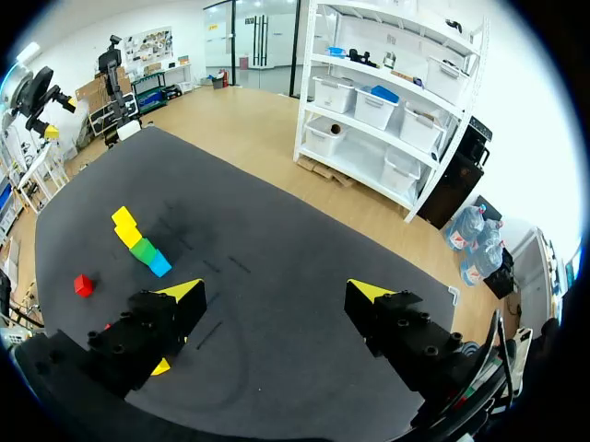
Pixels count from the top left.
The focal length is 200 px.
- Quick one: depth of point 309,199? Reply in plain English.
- Roughly 138.6 centimetres.
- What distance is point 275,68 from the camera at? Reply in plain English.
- Close to 271.9 centimetres.
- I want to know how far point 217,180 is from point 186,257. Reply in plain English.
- Somewhere around 20.0 centimetres.
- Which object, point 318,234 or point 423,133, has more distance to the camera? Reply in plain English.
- Point 423,133 is further away.
